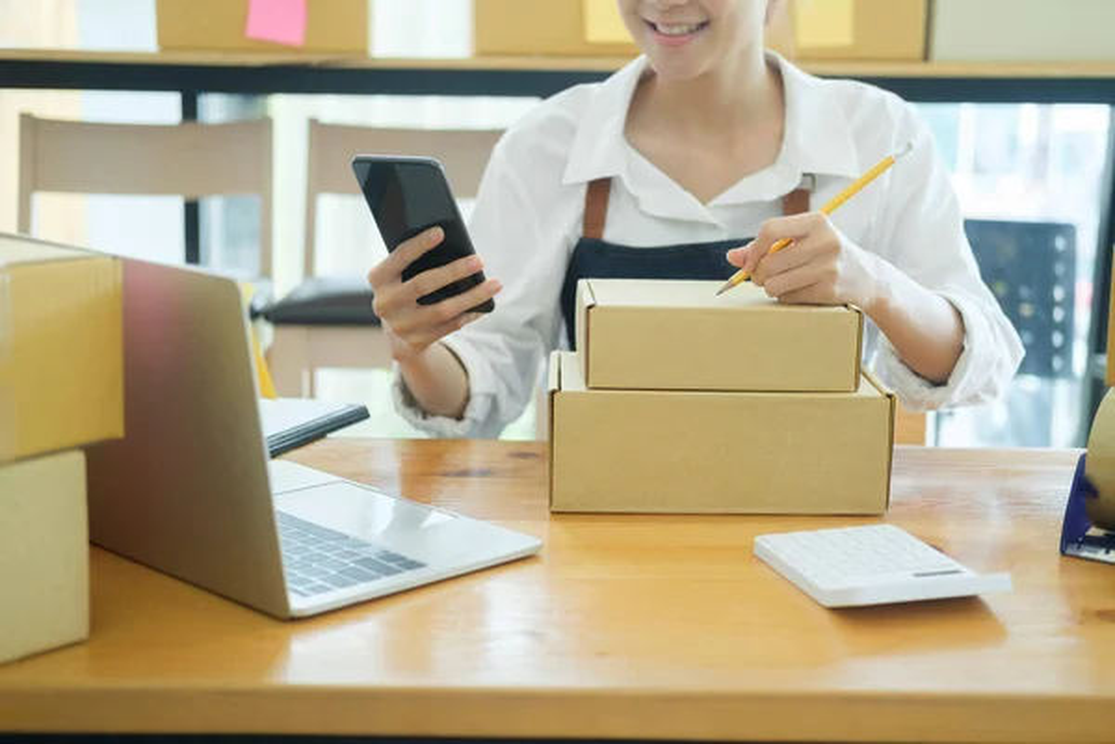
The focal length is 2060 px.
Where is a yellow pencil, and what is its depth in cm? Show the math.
Position in the image: (831, 207)
Edges: (718, 294), (911, 144)
Size in pixels = √((911 − 718)² + (294 − 144)²) = 244 px
True size ≈ 18.1 cm
Depth = focal length × true size ÷ size in pixels = 2060 × 18.1 ÷ 244 = 152.8 cm
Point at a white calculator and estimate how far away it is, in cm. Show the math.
Position in the image: (870, 566)
Edges: (755, 553), (1011, 586)
Size in pixels = √((1011 − 755)² + (586 − 553)²) = 258 px
True size ≈ 16.3 cm
Depth = focal length × true size ÷ size in pixels = 2060 × 16.3 ÷ 258 = 130.1 cm
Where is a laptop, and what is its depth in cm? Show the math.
Position in the image: (233, 482)
Edges: (125, 374), (404, 590)
Size in pixels = √((404 − 125)² + (590 − 374)²) = 353 px
True size ≈ 21.7 cm
Depth = focal length × true size ÷ size in pixels = 2060 × 21.7 ÷ 353 = 126.6 cm
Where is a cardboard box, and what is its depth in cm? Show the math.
Position in the image: (716, 449)
Edges: (552, 445), (891, 452)
Size in pixels = √((891 − 552)² + (452 − 445)²) = 339 px
True size ≈ 23.6 cm
Depth = focal length × true size ÷ size in pixels = 2060 × 23.6 ÷ 339 = 143.4 cm
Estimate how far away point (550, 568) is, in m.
1.334
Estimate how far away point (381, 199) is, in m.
1.559
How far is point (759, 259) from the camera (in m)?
1.501
